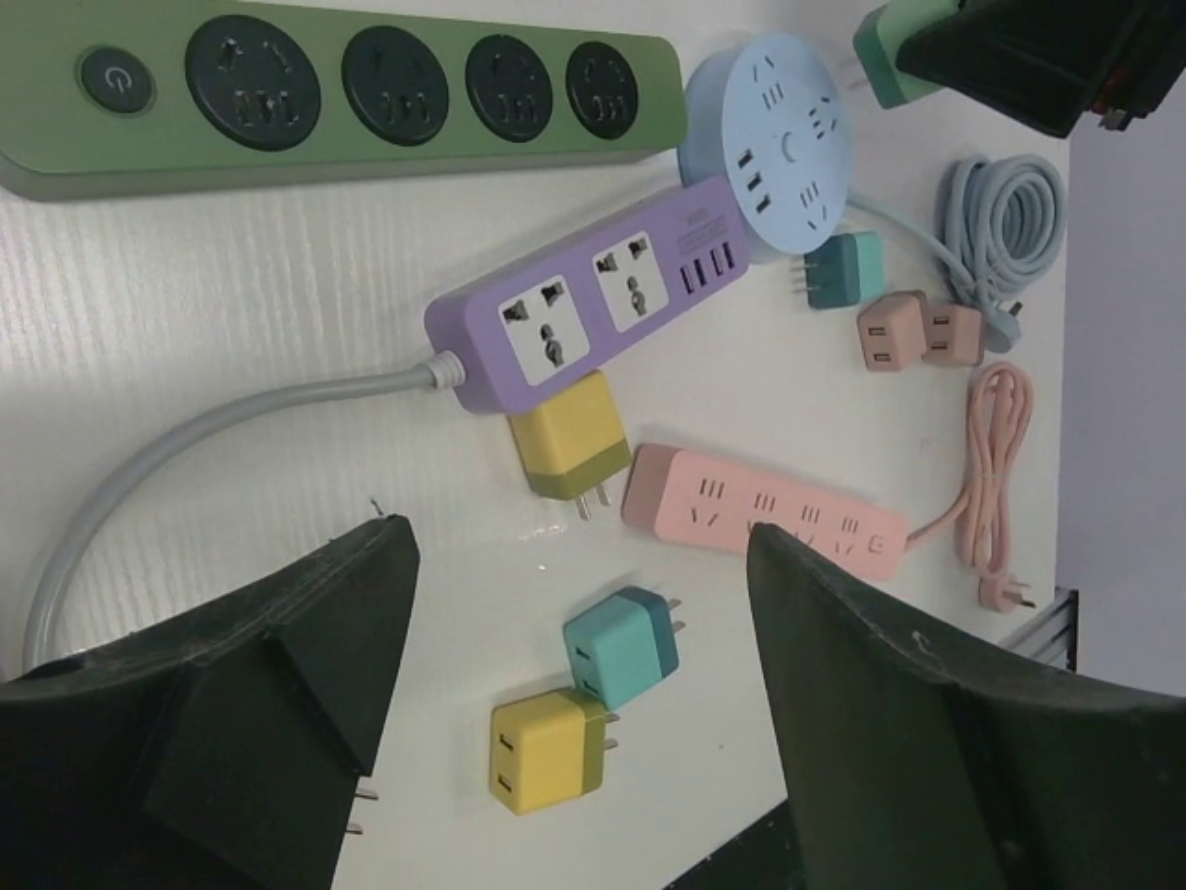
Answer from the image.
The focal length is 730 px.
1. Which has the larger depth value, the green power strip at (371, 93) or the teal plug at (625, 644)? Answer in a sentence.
In this photo, of the green power strip at (371, 93) and the teal plug at (625, 644), the more distant one is the teal plug.
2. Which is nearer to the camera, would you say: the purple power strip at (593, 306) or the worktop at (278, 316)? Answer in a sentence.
Measured from the camera, the closer of the purple power strip at (593, 306) and the worktop at (278, 316) is the worktop.
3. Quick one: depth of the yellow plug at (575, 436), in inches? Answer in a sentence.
The yellow plug at (575, 436) sits 11.7 inches from the camera.
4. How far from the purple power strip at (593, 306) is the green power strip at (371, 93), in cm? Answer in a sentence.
Taking depth into account, the green power strip at (371, 93) and the purple power strip at (593, 306) are 11.0 centimeters apart.
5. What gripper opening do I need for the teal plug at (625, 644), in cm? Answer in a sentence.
The teal plug at (625, 644) measures 5.3 centimeters across.
